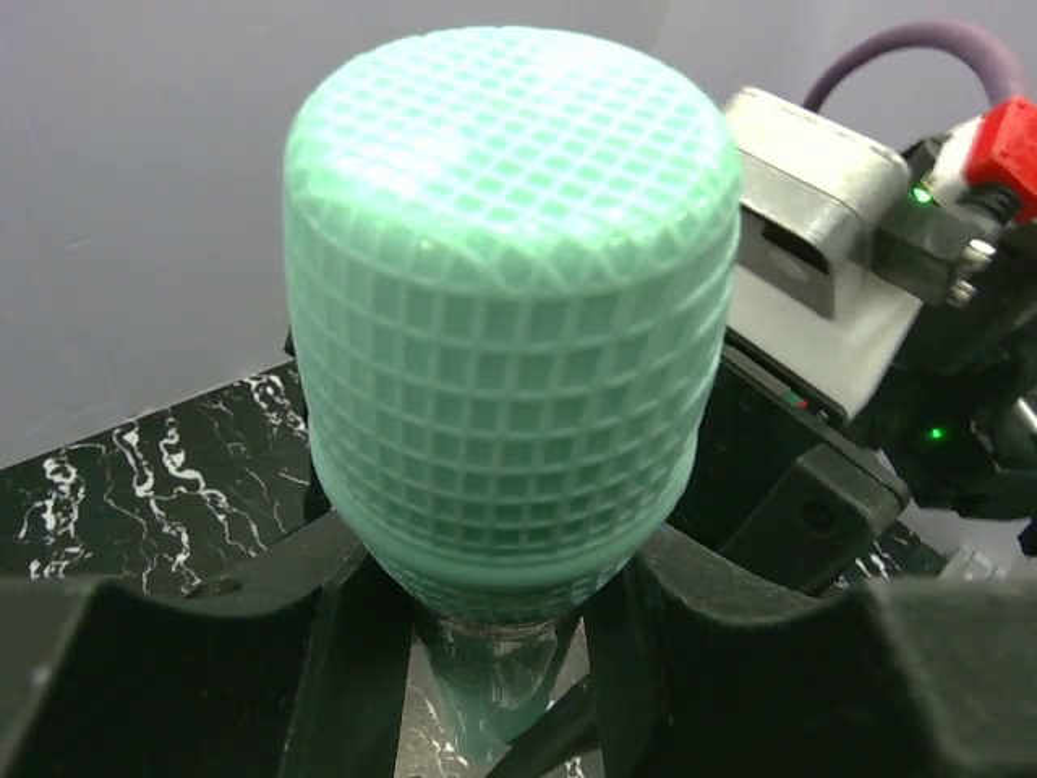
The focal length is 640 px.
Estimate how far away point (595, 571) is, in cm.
7.7
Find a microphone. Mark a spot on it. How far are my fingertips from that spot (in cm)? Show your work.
Where the fingertips would meet: pixel (498, 472), depth ≈ 14.9 cm
Microphone: pixel (512, 219), depth ≈ 4.9 cm
Forward = object depth - fingertip depth = 4.9 - 14.9 = -10.0 cm
Right of the fingertips ≈ 0.2 cm
Down from the fingertips ≈ -3.2 cm
Total distance = √(forward² + right² + down²) = √((-10.0)² + 0.2² + (-3.2)²) = 10.5 cm
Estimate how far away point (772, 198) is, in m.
0.134
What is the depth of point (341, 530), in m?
0.096
